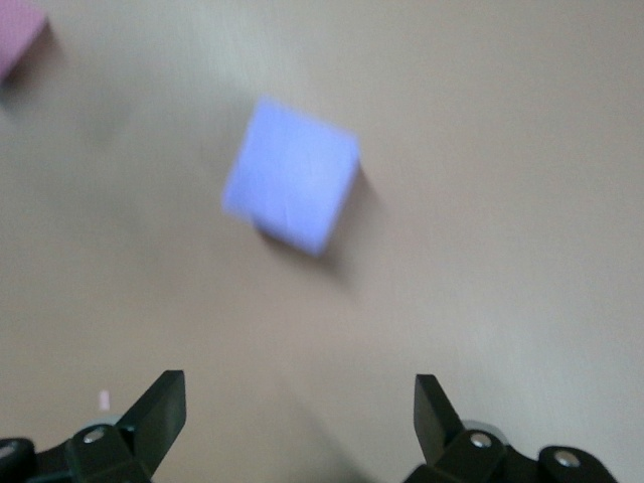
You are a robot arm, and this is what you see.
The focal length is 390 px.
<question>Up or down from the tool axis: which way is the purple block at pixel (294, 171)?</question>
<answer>up</answer>
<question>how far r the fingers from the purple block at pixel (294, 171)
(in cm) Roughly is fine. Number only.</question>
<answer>11</answer>
